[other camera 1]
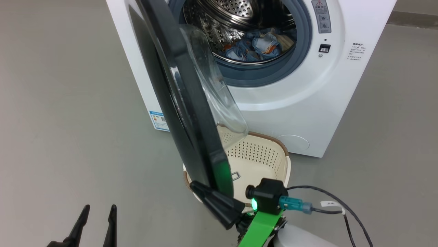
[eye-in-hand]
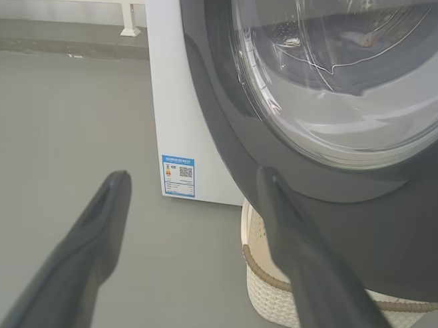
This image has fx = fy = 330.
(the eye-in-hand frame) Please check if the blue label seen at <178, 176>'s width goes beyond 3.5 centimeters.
yes
